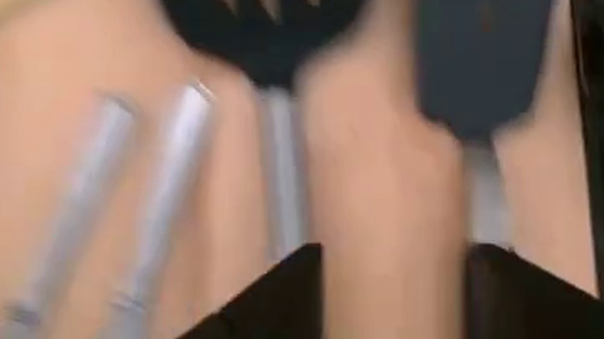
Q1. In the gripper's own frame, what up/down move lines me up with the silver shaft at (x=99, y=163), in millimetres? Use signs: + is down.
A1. 24

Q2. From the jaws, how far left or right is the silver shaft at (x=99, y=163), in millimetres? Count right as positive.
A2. -128

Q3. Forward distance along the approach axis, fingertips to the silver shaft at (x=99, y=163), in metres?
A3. 0.143

